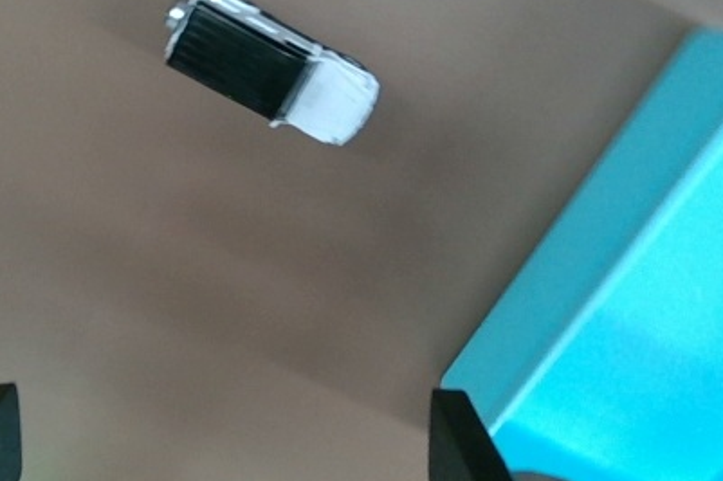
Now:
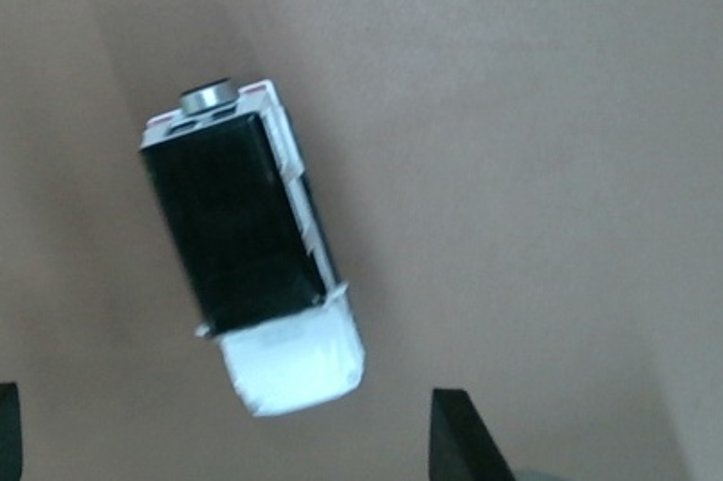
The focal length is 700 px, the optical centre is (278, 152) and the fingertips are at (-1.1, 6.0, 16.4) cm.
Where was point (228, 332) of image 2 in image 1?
[285, 115]
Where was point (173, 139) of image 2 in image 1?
[175, 47]
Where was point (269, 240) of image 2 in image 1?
[254, 54]
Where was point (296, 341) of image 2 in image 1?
[323, 91]
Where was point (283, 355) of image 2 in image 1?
[324, 104]
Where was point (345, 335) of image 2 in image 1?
[342, 67]
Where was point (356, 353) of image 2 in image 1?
[352, 69]
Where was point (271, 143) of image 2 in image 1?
[219, 8]
